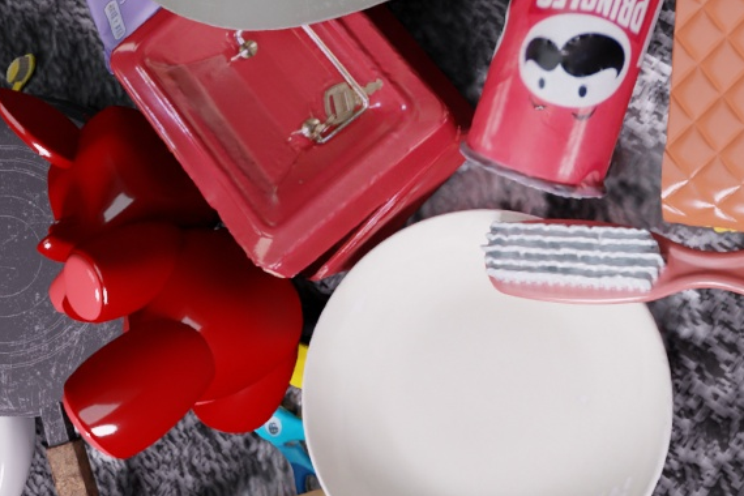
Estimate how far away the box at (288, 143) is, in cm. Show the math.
Edges: (152, 14), (346, 270)
Real size ≈ 17.2 cm
Size in pixels = √((346 - 152)² + (270 - 14)²) = 321 px
Focal length ≈ 1200 px
Depth = focal length × real size / size in pixels = 1200 × 17.2 / 321 = 64.3 cm
